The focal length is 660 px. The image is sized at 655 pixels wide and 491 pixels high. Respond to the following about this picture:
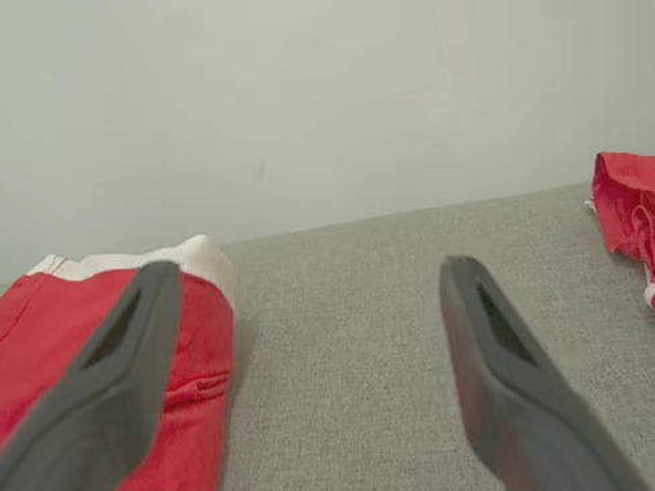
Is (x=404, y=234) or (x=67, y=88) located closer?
(x=404, y=234)

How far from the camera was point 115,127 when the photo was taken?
2.055 feet

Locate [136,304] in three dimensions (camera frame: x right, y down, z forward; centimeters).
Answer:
(-2.8, 0.9, 9.5)

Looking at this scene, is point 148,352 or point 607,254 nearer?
point 148,352

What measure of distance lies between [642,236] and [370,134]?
32.0 centimetres

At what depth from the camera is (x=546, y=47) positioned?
0.566m

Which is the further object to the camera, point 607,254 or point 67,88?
point 67,88

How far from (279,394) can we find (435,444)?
8.0cm

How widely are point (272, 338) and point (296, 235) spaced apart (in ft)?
0.465

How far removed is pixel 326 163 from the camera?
62.9cm

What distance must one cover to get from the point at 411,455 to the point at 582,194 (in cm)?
26.1

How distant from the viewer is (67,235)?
0.684m

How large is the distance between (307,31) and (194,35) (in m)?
0.103

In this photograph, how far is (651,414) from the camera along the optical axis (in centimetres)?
25.8

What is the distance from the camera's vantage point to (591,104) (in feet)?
1.922

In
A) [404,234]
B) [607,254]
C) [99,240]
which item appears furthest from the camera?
[99,240]

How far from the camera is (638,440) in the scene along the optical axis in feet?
0.815

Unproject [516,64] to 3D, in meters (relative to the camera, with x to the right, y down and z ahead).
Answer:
(0.166, -0.160, 0.574)

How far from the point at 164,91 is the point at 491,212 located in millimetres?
332

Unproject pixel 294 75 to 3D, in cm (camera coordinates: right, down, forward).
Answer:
(-3.2, -15.5, 59.2)

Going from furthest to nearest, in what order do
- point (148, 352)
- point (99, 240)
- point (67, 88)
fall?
point (99, 240) → point (67, 88) → point (148, 352)

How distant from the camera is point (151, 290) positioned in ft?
0.320

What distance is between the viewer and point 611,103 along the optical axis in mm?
583
